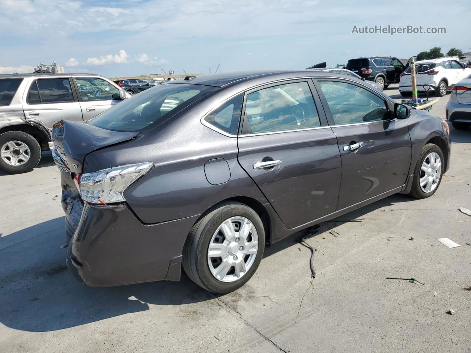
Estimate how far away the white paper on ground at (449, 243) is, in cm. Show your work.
Endpoints: (437, 239), (461, 246)
True span ~ 23.5 cm
Span in the image = sqrt((461 - 437)**2 + (246 - 239)**2) = 25 px
Focal length ~ 400 px
Depth = focal length * true span / span in the image = 400 * 23.5 / 25 = 376.0 cm
